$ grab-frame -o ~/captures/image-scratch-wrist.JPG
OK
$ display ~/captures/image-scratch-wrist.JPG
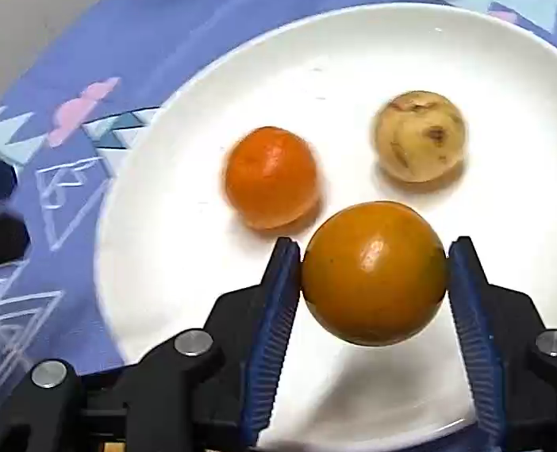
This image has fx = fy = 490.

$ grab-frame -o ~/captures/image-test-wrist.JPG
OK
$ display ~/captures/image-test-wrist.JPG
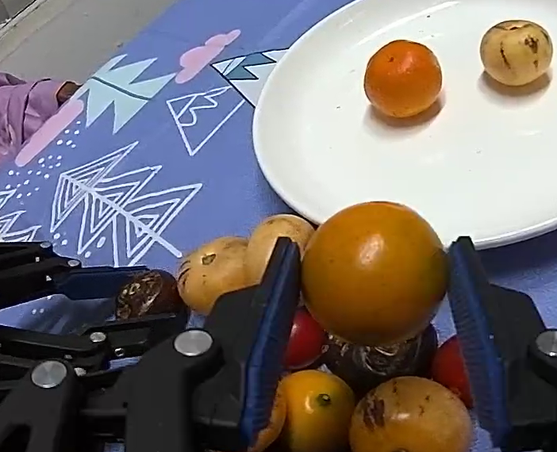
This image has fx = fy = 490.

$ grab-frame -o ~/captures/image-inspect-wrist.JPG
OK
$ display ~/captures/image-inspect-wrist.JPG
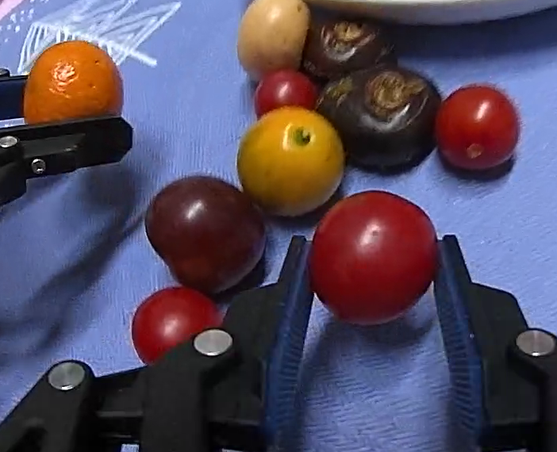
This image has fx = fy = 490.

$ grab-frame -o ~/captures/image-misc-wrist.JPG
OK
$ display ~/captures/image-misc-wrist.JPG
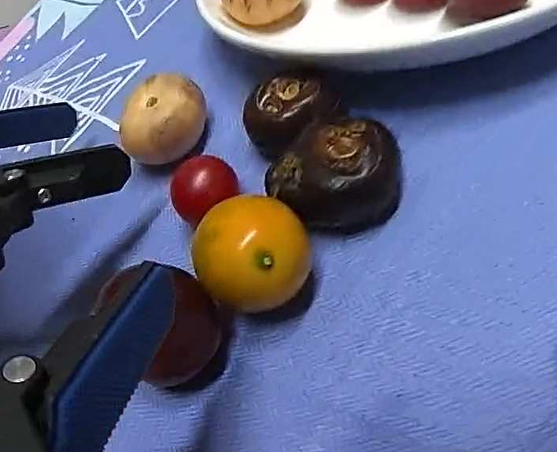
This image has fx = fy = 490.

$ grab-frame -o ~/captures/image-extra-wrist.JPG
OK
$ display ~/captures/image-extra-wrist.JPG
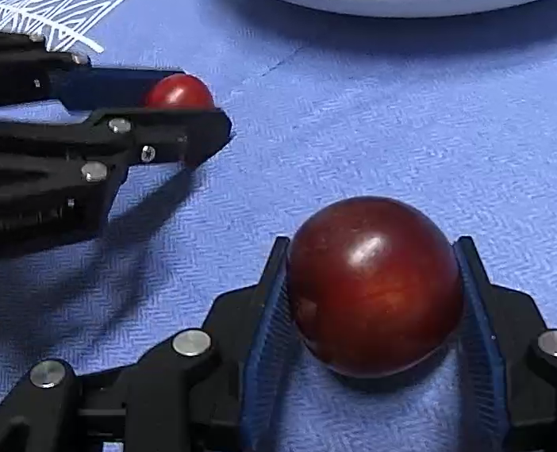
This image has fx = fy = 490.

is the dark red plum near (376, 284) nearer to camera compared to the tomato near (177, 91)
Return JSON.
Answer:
{"answer": true}
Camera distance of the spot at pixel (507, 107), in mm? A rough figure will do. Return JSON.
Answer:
{"answer_mm": 156}
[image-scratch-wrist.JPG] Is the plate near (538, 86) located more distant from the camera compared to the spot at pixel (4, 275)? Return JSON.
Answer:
{"answer": false}
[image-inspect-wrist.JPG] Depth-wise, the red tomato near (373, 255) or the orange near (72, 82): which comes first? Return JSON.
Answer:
{"answer": "red tomato"}
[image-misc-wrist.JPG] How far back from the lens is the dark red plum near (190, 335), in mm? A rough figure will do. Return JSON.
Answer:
{"answer_mm": 143}
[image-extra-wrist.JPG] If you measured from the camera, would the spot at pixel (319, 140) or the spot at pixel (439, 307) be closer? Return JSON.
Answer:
{"answer": "spot at pixel (439, 307)"}
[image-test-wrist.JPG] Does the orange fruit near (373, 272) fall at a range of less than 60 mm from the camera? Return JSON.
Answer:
{"answer": false}
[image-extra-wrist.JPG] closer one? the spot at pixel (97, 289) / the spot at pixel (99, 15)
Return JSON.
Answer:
{"answer": "spot at pixel (97, 289)"}
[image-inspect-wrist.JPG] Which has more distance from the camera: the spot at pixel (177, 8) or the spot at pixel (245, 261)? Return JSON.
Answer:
{"answer": "spot at pixel (177, 8)"}
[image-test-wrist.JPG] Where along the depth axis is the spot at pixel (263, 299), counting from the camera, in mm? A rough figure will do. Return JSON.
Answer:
{"answer_mm": 99}
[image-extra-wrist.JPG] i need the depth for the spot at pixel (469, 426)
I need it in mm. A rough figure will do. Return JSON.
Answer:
{"answer_mm": 113}
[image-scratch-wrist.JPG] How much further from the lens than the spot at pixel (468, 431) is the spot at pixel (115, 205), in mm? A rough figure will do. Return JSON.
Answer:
{"answer_mm": 91}
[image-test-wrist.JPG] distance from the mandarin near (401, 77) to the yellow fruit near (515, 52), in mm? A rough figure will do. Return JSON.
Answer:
{"answer_mm": 68}
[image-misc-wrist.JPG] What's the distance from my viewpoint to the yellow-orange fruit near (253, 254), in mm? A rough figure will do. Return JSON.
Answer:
{"answer_mm": 140}
